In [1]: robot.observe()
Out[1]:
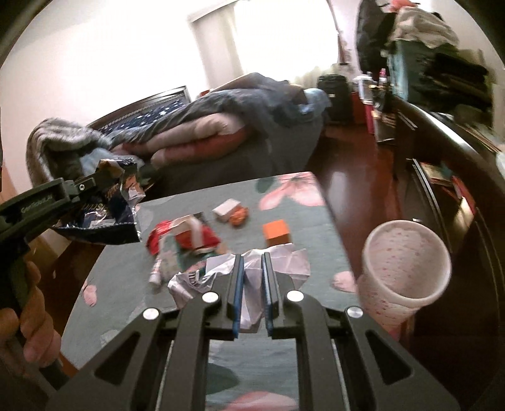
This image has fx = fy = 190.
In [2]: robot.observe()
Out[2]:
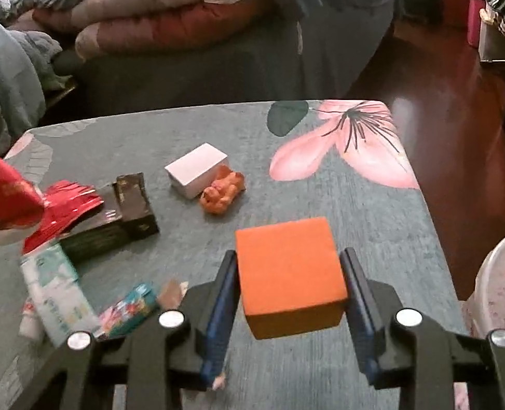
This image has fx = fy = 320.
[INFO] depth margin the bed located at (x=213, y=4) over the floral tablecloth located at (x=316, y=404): 28.8 centimetres
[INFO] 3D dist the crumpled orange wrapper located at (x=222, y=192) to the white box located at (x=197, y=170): 3.5 centimetres
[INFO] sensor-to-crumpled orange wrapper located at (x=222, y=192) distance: 25.4 centimetres
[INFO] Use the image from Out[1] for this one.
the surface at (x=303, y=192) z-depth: 41.2 centimetres
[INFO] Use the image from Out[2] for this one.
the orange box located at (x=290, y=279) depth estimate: 10.0 centimetres
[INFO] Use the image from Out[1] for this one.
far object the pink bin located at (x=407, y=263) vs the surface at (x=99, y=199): The pink bin located at (x=407, y=263)
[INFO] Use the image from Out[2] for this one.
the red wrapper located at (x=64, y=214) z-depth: 23.6 centimetres
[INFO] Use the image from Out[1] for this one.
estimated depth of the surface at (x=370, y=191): 117.5 centimetres
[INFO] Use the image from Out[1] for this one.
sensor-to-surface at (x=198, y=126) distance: 65.4 centimetres
